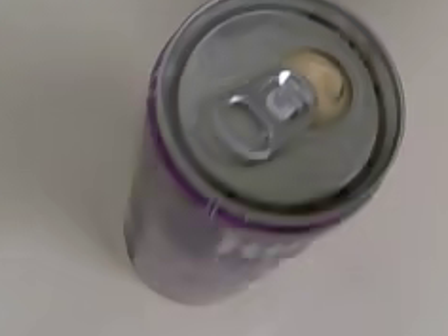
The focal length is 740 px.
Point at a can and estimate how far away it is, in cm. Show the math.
Position in the image: (276, 107)
Edges: (145, 130), (386, 171)
Span in pixels = sqrt((386 - 145)**2 + (171 - 130)**2) = 244 px
Physical span ~ 5.7 cm
Depth = focal length * physical span / span in pixels = 740 * 5.7 / 244 = 17.3 cm
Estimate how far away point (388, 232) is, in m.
0.311
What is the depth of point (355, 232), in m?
0.307
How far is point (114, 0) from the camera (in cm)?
31.6
